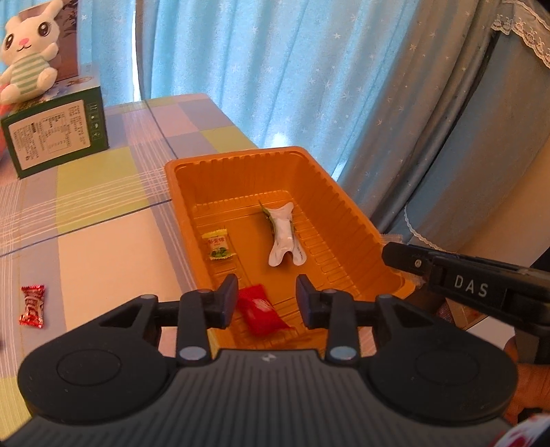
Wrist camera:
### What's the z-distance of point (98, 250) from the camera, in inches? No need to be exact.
about 11 in

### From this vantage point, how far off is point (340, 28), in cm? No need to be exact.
about 62 cm

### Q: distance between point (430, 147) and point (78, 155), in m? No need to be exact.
about 1.23 m

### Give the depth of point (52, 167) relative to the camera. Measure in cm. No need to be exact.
about 34 cm

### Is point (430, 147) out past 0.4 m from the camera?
yes

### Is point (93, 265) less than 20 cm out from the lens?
no

